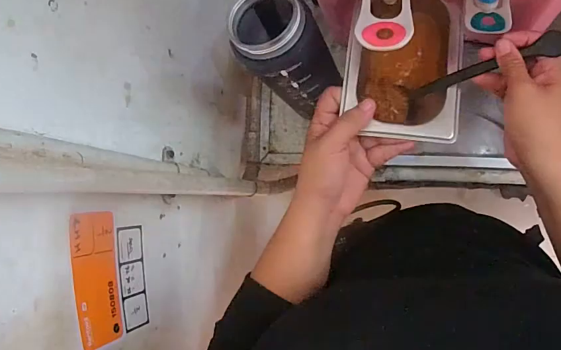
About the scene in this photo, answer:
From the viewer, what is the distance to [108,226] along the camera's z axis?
0.348 m

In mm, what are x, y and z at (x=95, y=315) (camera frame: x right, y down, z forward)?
(-167, 114, 316)

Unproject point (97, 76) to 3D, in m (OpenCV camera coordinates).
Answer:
(-0.167, -0.090, 0.335)

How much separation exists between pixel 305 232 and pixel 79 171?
0.679ft

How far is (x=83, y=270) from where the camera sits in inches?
12.29

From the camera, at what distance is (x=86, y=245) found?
319 mm

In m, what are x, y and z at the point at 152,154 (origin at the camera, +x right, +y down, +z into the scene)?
(-0.136, -0.023, 0.418)

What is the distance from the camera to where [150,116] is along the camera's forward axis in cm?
41.4

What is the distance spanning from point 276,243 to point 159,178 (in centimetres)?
12.8

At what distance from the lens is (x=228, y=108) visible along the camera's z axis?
0.588m

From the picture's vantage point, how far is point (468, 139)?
50.5 centimetres

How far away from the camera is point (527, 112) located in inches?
10.61

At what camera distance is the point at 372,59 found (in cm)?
42.4

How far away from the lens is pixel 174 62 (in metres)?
0.452
